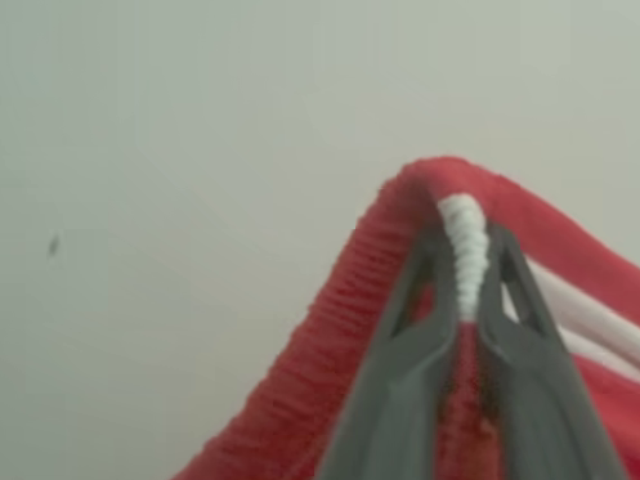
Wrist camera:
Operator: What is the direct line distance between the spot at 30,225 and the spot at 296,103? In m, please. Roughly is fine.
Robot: About 0.15m.
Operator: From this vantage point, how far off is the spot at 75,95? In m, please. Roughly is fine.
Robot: 0.30m.
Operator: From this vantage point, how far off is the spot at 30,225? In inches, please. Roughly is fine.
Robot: Maybe 12in.
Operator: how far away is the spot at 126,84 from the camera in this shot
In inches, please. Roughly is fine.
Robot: It's about 13in away.
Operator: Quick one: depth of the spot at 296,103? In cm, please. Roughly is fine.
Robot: I'd say 37cm.
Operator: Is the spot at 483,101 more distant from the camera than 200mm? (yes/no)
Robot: yes
